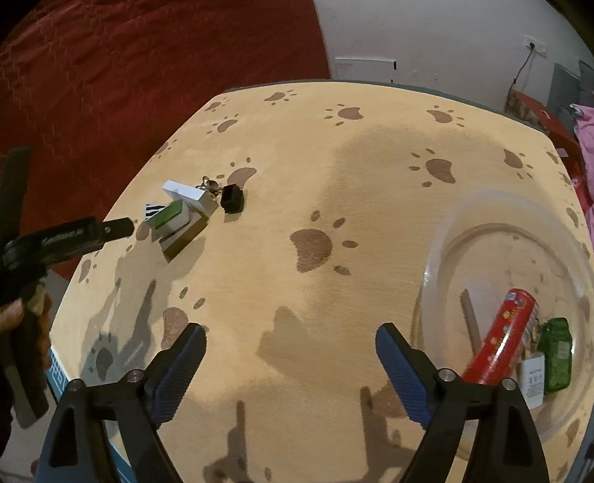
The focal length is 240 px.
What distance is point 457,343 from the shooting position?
14.5 cm

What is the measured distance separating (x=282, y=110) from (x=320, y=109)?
0.218ft

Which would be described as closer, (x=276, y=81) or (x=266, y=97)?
(x=266, y=97)

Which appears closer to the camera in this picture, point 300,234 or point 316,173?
point 300,234

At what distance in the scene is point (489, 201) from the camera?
0.181 m

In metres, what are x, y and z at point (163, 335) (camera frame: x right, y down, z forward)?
(-0.133, 0.091, 0.202)

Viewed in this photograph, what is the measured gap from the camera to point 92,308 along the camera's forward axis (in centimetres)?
24.4

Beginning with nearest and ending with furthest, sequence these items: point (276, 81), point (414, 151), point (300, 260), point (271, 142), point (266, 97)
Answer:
point (300, 260) < point (414, 151) < point (271, 142) < point (266, 97) < point (276, 81)

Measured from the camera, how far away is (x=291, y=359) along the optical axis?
0.169 meters

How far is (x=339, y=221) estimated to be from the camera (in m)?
0.226

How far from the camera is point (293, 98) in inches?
15.49

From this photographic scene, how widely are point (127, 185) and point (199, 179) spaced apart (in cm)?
21.9

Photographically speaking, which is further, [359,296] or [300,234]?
[300,234]

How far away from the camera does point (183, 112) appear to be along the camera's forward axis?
469mm

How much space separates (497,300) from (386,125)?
0.258 m

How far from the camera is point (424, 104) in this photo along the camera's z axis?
1.030 feet

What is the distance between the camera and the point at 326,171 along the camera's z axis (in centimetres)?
26.6

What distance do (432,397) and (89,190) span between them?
1.719ft

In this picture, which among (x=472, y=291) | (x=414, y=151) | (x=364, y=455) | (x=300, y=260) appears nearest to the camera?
(x=364, y=455)

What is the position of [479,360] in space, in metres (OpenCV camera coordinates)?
(0.119, 0.073, 0.109)

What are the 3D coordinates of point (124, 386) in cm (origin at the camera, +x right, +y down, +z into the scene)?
(-5.9, 4.8, 5.6)

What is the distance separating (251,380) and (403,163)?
26.8 cm

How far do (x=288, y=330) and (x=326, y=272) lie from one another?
57mm
